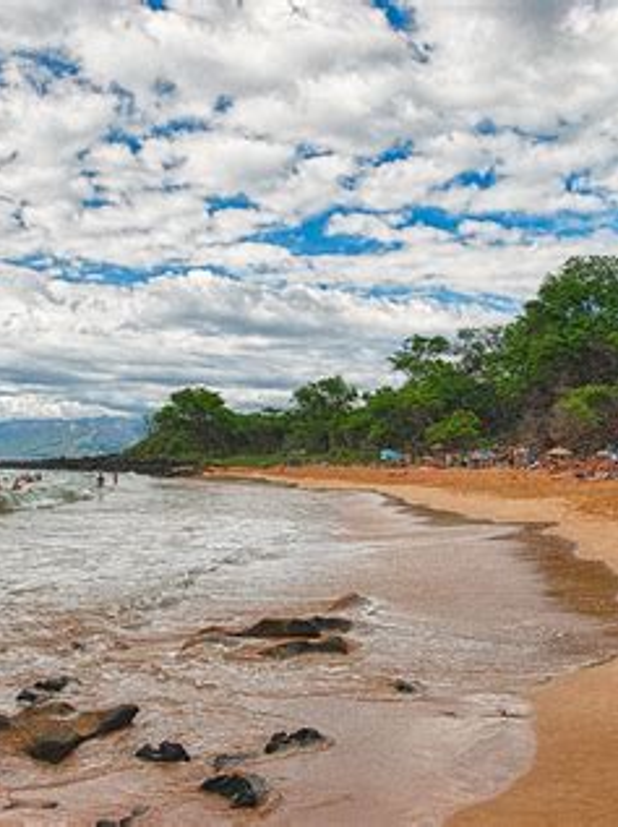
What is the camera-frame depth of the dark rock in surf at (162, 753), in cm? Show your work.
Opposite edges: (134, 754), (189, 754)
True size parallel to the image plane ~ 36.8 cm
Apparent size = 189 - 134 = 55 px
Focal length ~ 800 px
Distance from the camera = focal length * true size / apparent size = 800 * 36.8 / 55 = 535.3 cm
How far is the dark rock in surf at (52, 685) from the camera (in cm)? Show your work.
Opposite edges: (33, 686), (71, 682)
True size parallel to the image plane ~ 33.9 cm
Apparent size = sqrt((71 - 33)**2 + (686 - 682)**2) = 38 px
Distance from the camera = focal length * true size / apparent size = 800 * 33.9 / 38 = 713.7 cm
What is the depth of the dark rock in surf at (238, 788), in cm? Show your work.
Opposite edges: (201, 782), (266, 797)
True size parallel to the image plane ~ 39.5 cm
Apparent size = sqrt((266 - 201)**2 + (797 - 782)**2) = 67 px
Distance from the camera = focal length * true size / apparent size = 800 * 39.5 / 67 = 471.6 cm
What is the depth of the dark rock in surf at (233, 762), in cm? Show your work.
Opposite edges: (210, 764), (257, 753)
True size parallel to the image plane ~ 31.5 cm
Apparent size = sqrt((257 - 210)**2 + (764 - 753)**2) = 48 px
Distance from the camera = focal length * true size / apparent size = 800 * 31.5 / 48 = 525.0 cm
